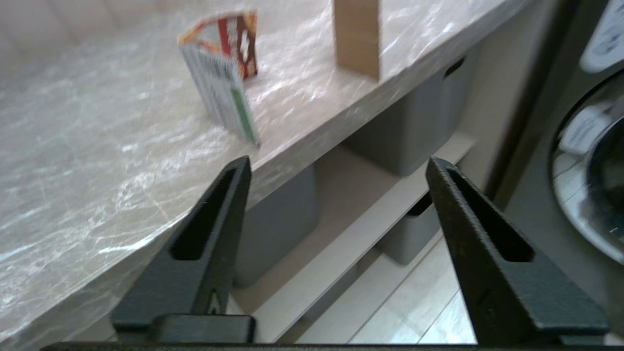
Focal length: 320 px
Operator: Distance of the counter at (73, 160) from the lens in cm? Reply in plain English.
Robot: Roughly 30 cm.
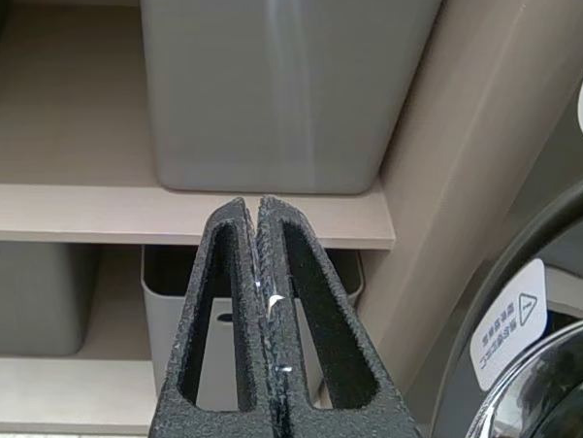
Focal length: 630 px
Operator: Distance of the spot at pixel (40, 223) from the lens in cm? Reply in plain English.
Robot: Roughly 60 cm.
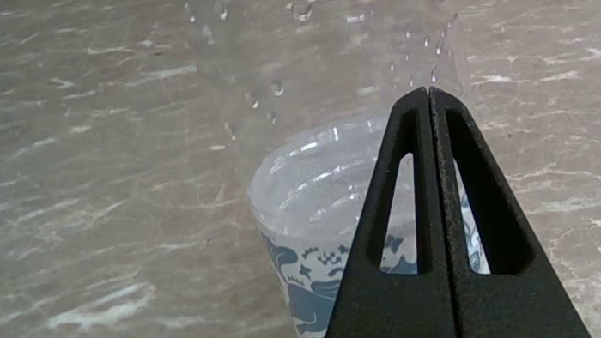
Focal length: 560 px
Operator: Distance of the spot at pixel (197, 90) from the lens in cm? Reply in plain English.
Robot: Roughly 37 cm.
